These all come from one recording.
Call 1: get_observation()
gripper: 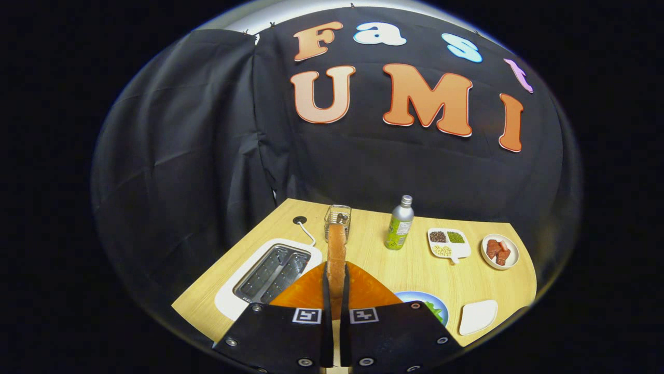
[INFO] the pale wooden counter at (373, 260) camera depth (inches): 17
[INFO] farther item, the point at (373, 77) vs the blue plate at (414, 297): point at (373, 77)
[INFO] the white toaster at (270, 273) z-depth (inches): 9
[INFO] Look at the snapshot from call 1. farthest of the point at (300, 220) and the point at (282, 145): point at (282, 145)
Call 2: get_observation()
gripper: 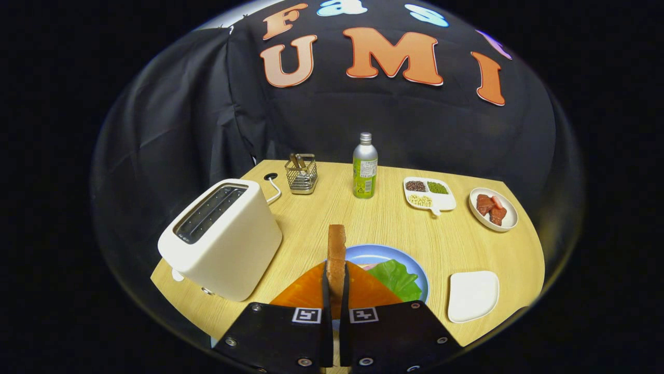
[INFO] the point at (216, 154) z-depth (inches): 29
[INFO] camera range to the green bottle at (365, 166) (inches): 16
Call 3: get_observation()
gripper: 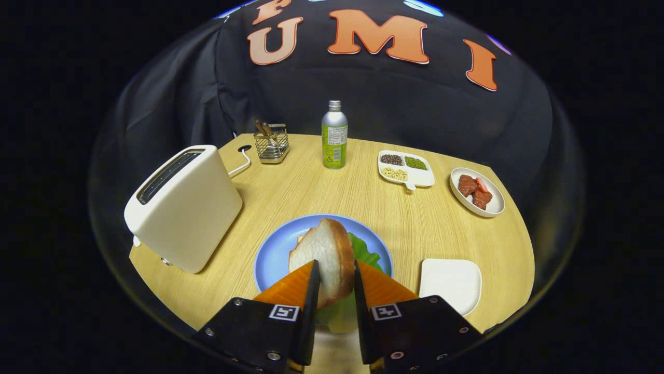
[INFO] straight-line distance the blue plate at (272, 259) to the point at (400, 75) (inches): 28
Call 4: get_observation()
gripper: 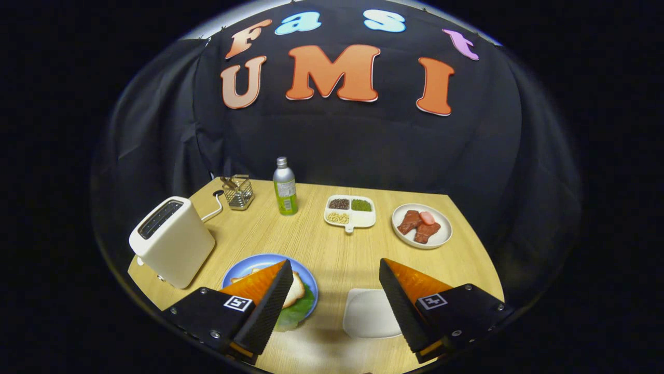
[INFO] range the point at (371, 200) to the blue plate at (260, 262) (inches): 17
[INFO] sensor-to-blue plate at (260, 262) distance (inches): 13
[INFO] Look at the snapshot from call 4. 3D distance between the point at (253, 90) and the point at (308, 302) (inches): 36
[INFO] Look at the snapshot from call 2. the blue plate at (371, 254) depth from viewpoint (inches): 12
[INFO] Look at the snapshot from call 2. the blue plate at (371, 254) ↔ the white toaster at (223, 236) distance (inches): 10
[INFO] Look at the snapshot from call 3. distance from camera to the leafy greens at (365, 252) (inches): 10
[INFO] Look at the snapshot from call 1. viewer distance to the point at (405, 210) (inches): 17
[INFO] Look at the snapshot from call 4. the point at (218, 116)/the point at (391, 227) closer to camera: point at (391, 227)
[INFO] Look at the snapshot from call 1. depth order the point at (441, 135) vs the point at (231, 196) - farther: point at (231, 196)
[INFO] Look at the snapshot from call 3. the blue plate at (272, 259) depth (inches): 9
